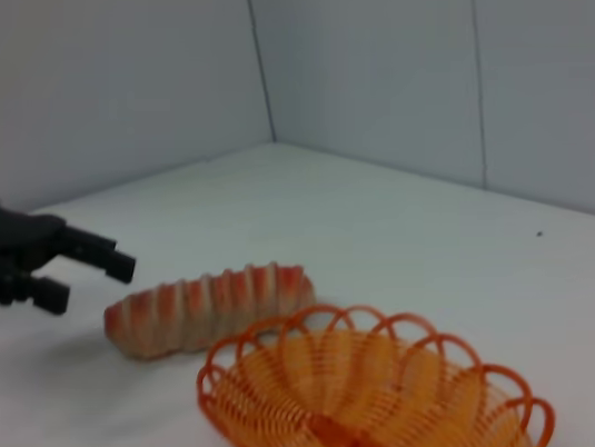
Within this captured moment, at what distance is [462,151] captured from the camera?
695 millimetres

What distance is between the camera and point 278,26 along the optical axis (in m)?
0.928

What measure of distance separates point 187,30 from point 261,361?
0.683 meters

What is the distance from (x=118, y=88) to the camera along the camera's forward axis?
3.005 ft

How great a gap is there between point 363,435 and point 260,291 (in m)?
0.143

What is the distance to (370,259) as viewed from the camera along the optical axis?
558 millimetres

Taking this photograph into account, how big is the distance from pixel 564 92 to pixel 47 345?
0.457 meters

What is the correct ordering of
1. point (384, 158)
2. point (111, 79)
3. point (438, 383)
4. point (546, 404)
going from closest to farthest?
1. point (546, 404)
2. point (438, 383)
3. point (384, 158)
4. point (111, 79)

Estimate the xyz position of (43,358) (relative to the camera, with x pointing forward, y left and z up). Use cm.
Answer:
(48.1, 18.1, -9.7)

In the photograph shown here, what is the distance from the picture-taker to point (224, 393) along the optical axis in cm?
35.2

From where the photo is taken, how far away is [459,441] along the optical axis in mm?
308

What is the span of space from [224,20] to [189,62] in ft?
0.262

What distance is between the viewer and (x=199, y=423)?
37.9 cm

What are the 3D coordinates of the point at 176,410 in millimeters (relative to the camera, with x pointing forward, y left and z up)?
(394, 71, -110)

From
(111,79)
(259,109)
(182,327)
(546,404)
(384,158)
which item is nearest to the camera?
(546,404)

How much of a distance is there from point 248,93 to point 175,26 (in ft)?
0.475

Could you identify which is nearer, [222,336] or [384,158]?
[222,336]

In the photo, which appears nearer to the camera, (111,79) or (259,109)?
(111,79)

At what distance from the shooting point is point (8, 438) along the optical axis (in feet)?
1.287

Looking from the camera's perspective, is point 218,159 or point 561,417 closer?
point 561,417

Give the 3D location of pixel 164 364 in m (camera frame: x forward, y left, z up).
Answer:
(0.447, 0.089, -0.094)

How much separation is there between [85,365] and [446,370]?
25.4 centimetres

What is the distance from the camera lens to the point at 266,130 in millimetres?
1035
